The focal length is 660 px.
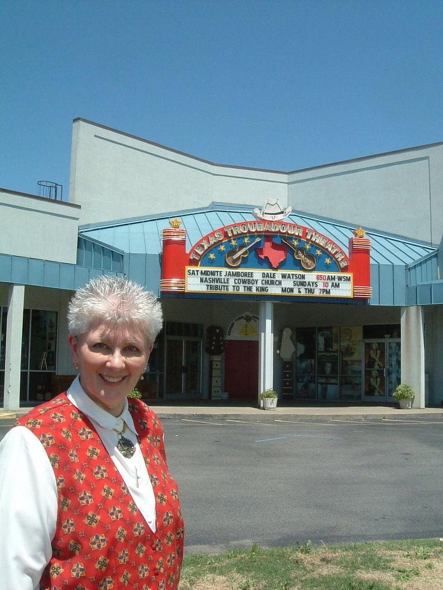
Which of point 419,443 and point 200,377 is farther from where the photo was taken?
point 200,377

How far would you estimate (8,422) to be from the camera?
698 inches

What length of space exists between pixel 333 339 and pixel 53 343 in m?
12.1

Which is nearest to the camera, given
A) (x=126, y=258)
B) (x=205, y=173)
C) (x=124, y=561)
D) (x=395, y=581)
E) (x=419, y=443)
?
(x=124, y=561)

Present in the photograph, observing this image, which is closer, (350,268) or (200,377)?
(350,268)

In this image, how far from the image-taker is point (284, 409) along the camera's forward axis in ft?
75.7

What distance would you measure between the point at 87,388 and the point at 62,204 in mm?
22637

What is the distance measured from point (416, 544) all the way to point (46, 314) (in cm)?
1949

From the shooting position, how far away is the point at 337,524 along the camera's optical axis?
7.72 meters

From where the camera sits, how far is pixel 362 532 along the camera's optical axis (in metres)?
7.40

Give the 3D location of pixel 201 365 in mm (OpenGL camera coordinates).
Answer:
(-863, -3039, -28688)

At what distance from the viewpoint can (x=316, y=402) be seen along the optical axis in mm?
27766

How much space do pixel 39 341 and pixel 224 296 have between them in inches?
274

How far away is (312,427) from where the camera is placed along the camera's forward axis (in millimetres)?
18484

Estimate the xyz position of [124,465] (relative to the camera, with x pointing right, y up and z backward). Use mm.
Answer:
(-403, -710, -2746)

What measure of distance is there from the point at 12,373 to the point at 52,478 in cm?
1914

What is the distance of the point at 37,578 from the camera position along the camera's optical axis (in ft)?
7.80

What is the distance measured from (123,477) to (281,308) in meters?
27.3

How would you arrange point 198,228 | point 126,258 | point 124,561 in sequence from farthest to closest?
point 198,228 → point 126,258 → point 124,561

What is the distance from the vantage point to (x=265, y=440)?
15.2 m

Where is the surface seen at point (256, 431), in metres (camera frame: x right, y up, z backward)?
(0.91, -3.54, -17.17)

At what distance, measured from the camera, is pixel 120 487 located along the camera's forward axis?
265 centimetres

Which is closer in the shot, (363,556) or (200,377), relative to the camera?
(363,556)
